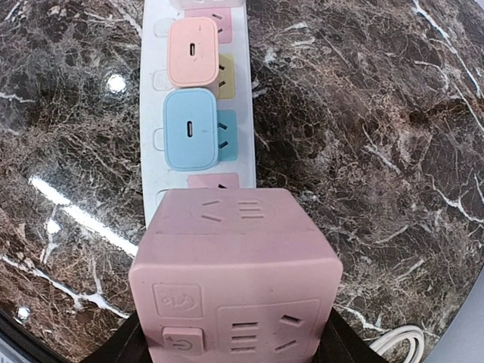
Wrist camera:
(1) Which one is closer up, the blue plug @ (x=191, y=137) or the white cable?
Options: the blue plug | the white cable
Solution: the blue plug
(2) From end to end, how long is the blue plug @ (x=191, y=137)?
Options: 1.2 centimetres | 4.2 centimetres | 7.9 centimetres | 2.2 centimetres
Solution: 4.2 centimetres
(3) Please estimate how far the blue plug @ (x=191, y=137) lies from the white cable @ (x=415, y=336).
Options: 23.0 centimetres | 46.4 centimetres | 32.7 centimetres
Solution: 32.7 centimetres
